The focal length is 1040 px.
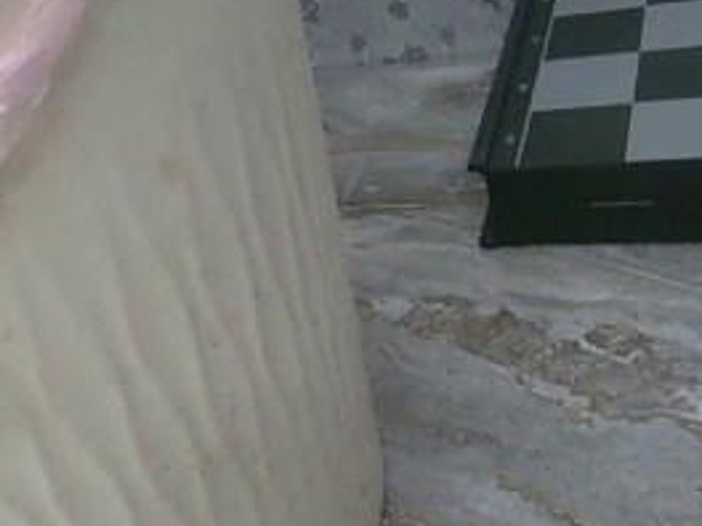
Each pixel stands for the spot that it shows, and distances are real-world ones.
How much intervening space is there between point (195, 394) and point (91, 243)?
0.05 metres

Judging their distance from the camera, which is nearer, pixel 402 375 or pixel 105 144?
pixel 105 144

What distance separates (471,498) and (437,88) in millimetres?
276

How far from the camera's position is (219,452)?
0.801ft

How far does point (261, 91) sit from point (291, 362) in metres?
0.07

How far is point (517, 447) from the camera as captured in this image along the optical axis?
1.219 ft

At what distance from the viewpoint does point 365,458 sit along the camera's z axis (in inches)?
13.05

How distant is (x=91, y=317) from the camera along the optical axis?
198mm

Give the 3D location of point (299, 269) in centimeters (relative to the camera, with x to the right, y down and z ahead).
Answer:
(-1.3, 0.2, 26.0)

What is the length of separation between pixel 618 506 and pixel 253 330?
0.526 feet

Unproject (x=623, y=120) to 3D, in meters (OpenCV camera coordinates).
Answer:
(0.106, -0.055, 0.440)

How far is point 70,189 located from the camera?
0.18m

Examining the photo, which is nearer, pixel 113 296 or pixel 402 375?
pixel 113 296

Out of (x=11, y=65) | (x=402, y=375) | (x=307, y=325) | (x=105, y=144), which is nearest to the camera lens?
(x=11, y=65)

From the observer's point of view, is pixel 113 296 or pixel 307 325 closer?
pixel 113 296

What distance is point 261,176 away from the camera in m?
0.23

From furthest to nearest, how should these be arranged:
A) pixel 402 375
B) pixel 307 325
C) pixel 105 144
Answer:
pixel 402 375, pixel 307 325, pixel 105 144

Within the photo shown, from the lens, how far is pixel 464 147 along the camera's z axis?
20.68 inches

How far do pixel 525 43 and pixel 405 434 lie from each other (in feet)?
0.68

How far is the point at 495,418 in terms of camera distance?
0.38m

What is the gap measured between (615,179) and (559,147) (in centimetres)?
2.6

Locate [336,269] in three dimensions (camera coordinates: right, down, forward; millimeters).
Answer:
(-5, 2, 290)

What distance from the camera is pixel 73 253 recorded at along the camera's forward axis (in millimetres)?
189
